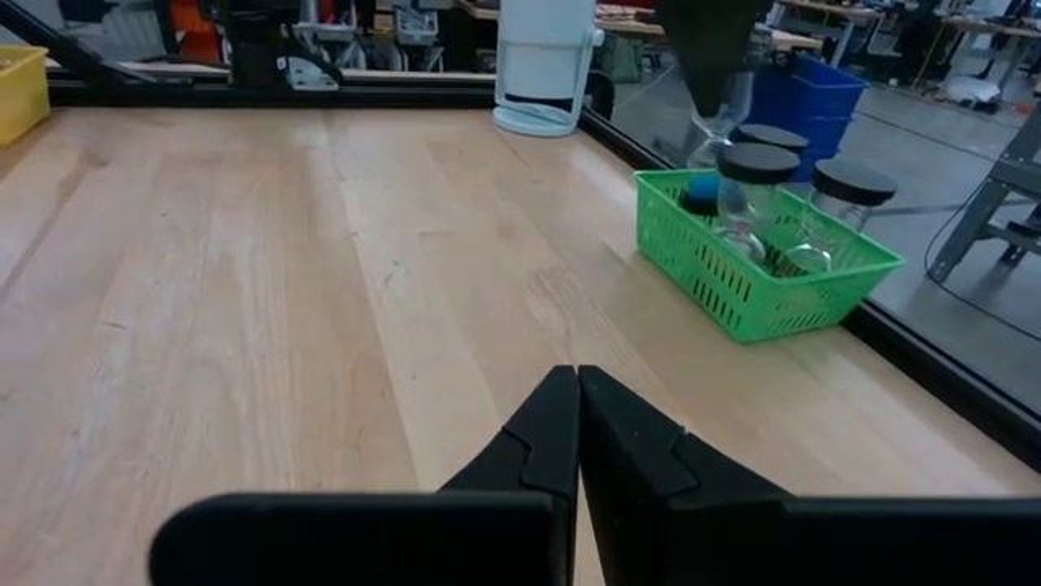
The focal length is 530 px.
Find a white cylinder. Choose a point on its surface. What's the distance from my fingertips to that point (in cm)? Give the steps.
Where the fingertips would meet: at (576, 386), depth ≈ 10.9 cm
White cylinder: at (545, 65), depth ≈ 57.5 cm
Ahead = object depth - fingertip depth = 57.5 - 10.9 = 46.6 cm
Right of the fingertips ≈ 1.2 cm
Down from the fingertips ≈ -26.9 cm
Straight-line distance = √(ahead² + right² + down²) = √(46.6² + 1.2² + (-26.9)²) = 53.8 cm
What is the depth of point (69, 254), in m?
0.325
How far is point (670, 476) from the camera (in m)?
0.062
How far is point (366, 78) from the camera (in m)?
0.654
